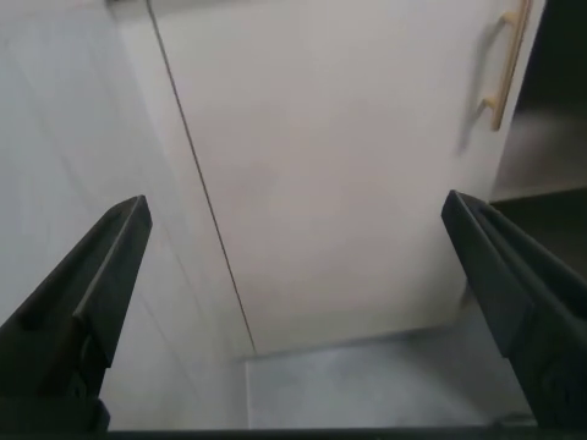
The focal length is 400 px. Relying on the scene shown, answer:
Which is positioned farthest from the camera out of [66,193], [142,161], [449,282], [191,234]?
[449,282]

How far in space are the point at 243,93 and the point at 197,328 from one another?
0.288 metres

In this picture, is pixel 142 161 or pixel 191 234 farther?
pixel 191 234

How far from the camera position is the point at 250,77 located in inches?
16.60

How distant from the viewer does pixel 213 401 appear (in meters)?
0.516

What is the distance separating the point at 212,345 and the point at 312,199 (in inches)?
9.85

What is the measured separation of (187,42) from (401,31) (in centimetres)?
21.6

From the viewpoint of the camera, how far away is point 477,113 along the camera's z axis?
49.4 cm

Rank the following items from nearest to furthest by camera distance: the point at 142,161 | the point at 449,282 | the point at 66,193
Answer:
the point at 66,193 → the point at 142,161 → the point at 449,282

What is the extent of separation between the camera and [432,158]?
53.1cm

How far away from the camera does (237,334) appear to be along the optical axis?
73.5cm

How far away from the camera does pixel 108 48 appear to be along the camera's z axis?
325 mm

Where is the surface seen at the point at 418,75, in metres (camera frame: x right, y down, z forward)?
(0.138, -0.160, 0.452)

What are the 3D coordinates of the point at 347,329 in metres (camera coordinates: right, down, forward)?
(0.104, 0.212, 0.780)

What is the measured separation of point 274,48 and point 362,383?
68.0 centimetres

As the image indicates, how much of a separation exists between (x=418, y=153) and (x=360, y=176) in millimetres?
78

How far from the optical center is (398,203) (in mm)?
575

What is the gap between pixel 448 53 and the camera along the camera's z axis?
17.32 inches

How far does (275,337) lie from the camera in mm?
767

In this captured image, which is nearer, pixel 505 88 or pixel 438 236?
pixel 505 88

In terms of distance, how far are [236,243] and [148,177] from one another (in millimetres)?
217

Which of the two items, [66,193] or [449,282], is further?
[449,282]

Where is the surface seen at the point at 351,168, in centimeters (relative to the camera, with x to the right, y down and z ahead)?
(7.4, -6.7, 52.2)
